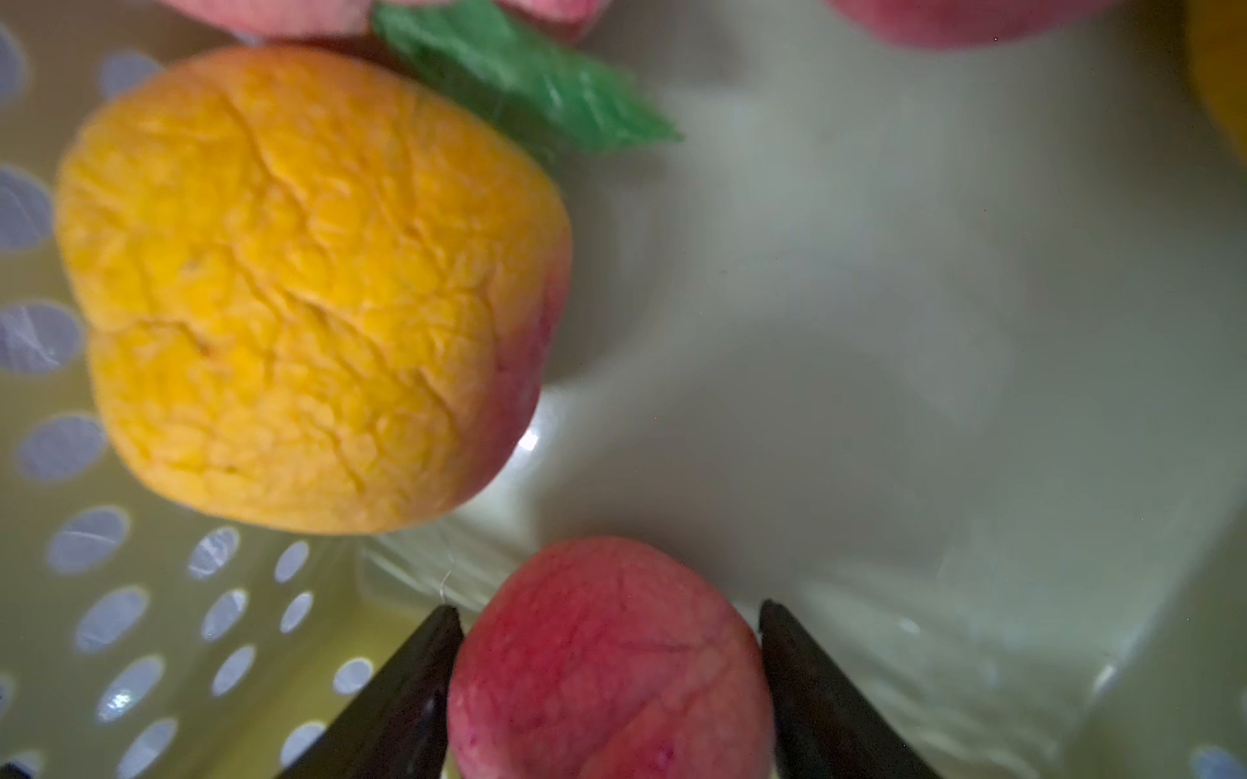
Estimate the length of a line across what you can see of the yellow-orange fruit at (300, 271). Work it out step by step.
Real size ≈ 5.7 cm
Edges: (234, 519), (358, 60)
Size in the image = √((358 − 234)² + (519 − 60)²) = 475 px
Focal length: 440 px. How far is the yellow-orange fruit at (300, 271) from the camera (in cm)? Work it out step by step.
Depth = focal length × real size / size in the image = 440 × 5.7 / 475 = 5.3 cm
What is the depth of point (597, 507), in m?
0.108
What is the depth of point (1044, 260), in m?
0.074
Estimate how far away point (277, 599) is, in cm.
10.7
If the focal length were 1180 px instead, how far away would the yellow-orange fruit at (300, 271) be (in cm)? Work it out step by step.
Depth = focal length × real size / size in the image = 1180 × 5.7 / 475 = 14.2 cm
